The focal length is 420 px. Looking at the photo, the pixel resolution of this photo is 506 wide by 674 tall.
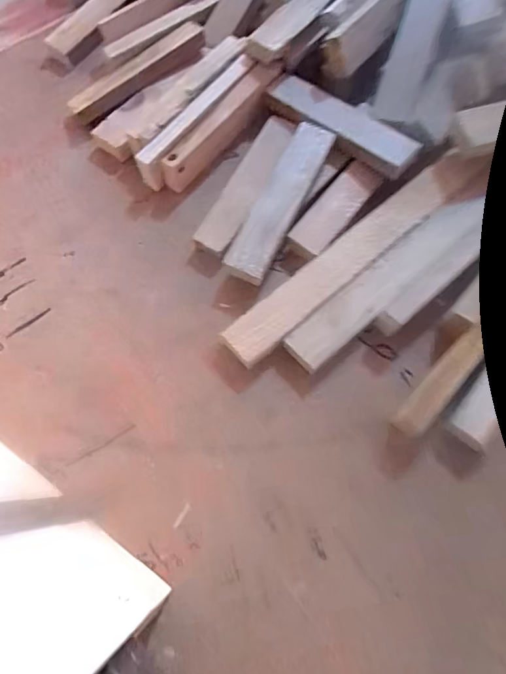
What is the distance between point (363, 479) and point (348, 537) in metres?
0.04

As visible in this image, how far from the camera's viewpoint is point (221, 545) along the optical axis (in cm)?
31.5

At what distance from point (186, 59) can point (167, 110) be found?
0.08m

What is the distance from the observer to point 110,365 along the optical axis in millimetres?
365

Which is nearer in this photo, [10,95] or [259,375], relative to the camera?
[259,375]

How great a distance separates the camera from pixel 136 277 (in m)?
0.39

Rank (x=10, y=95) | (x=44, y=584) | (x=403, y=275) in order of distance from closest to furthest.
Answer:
(x=44, y=584)
(x=403, y=275)
(x=10, y=95)

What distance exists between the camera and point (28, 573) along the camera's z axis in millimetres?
302

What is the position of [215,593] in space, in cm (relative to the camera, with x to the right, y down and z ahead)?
(-2.7, 18.5, 30.6)

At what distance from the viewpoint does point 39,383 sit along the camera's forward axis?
0.36 metres

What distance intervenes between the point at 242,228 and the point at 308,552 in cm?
26.6

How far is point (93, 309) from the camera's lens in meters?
0.38

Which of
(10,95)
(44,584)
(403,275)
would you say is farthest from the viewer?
(10,95)

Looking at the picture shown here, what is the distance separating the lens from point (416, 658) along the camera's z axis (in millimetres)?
290

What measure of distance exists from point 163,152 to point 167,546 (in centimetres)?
33.3

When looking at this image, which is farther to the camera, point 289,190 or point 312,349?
point 289,190

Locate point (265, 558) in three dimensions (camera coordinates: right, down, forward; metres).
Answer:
(0.009, 0.164, 0.312)

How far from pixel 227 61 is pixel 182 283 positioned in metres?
0.23

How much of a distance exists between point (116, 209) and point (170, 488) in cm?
26.8

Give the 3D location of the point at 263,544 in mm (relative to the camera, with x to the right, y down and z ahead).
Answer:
(8, 154, 315)

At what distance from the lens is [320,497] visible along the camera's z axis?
32.2cm

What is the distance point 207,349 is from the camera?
1.200ft

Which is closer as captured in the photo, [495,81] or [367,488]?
[367,488]
